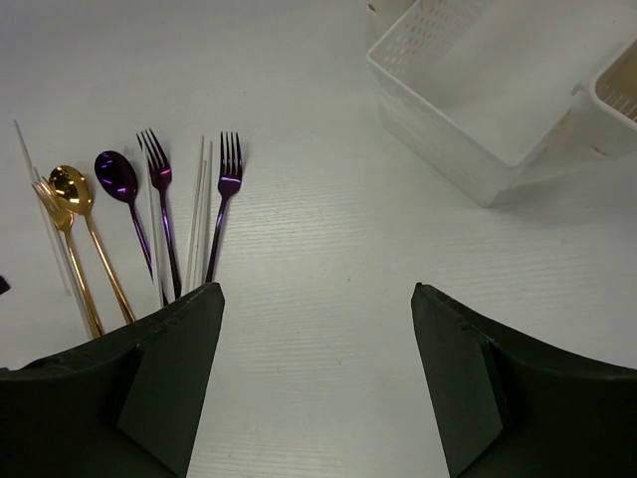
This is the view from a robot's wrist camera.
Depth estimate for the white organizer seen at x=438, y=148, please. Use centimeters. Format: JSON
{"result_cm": 28.4}
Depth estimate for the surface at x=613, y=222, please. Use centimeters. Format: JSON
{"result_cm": 29.1}
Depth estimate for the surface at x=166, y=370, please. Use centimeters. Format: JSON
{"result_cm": 9.7}
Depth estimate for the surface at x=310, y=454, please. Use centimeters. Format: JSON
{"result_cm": 31.9}
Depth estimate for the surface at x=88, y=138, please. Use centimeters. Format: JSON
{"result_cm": 42.9}
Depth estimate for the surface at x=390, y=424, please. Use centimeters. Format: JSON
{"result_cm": 30.7}
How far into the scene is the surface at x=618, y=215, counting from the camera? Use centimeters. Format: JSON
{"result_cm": 29.0}
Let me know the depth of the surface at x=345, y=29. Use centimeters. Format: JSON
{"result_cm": 37.2}
